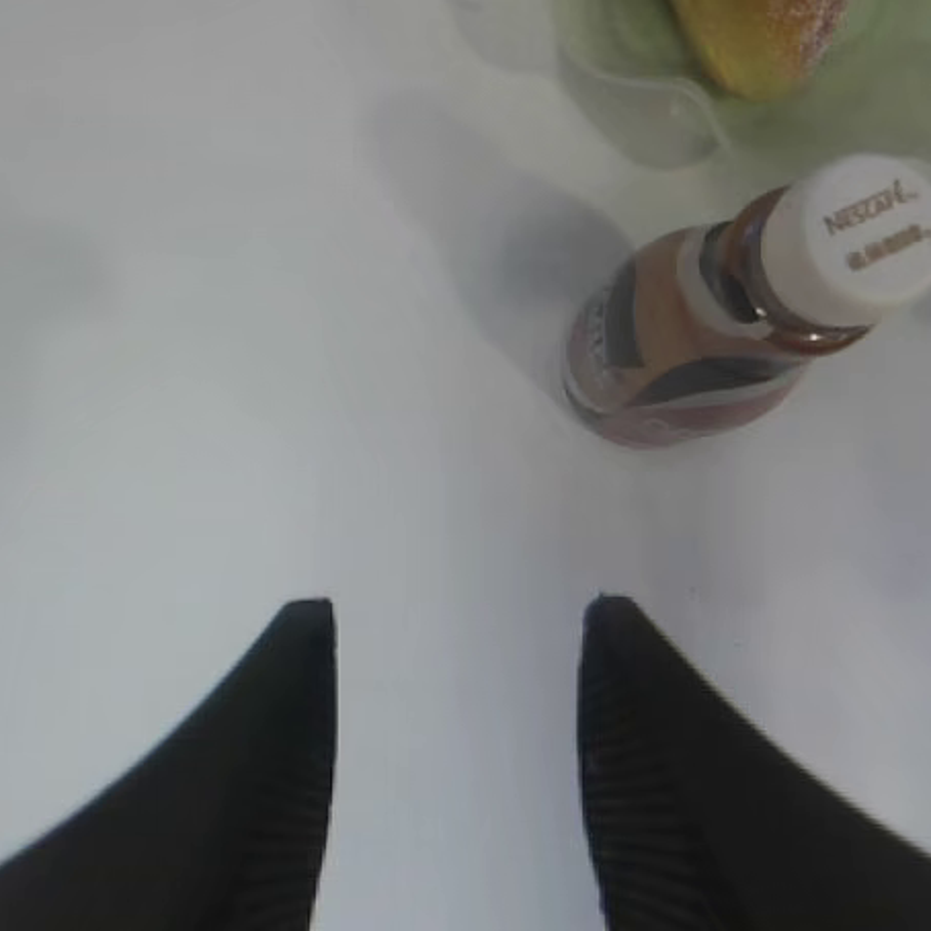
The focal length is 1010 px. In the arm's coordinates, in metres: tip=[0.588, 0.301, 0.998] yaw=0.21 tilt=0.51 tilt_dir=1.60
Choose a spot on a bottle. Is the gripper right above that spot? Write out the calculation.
Bottle: at (710, 325)
Where the gripper would land: (380, 586)
Error right in the picture ≈ 0.071 m
Error up in the picture ≈ 0.067 m
Picture right, in the arm's axes = (cos(yaw), sin(yaw)) = (cos(0.21), sin(0.21)) = (0.978, 0.208)
Picture up, in the arm's axes = (-sin(yaw), cos(yaw)) = (-0.208, 0.978)
Move = error right · picture right + error up · picture up = 0.071 · (0.978, 0.208) + 0.067 · (-0.208, 0.978) = (0.056, 0.080) m
Target = tip + move = (0.588, 0.301) + (0.056, 0.080) = (0.644, 0.381) m
Distance to move = √(0.056² + 0.080²) = 0.098 m
Lined up (within 0.02 m)? 0.098 ≥ 0.02, so no
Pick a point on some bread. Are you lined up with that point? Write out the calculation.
Bread: at (759, 9)
Where the gripper would land: (380, 586)
Error right in the picture ≈ 0.114 m
Error up in the picture ≈ 0.183 m
Picture right, in the arm's axes = (cos(yaw), sin(yaw)) = (cos(0.21), sin(0.21)) = (0.978, 0.208)
Picture up, in the arm's axes = (-sin(yaw), cos(yaw)) = (-0.208, 0.978)
Move = error right · picture right + error up · picture up = 0.114 · (0.978, 0.208) + 0.183 · (-0.208, 0.978) = (0.073, 0.203) m
Target = tip + move = (0.588, 0.301) + (0.073, 0.203) = (0.661, 0.504) m
Distance to move = √(0.073² + 0.203²) = 0.216 m
Lined up (within 0.02 m)? 0.216 ≥ 0.02, so no
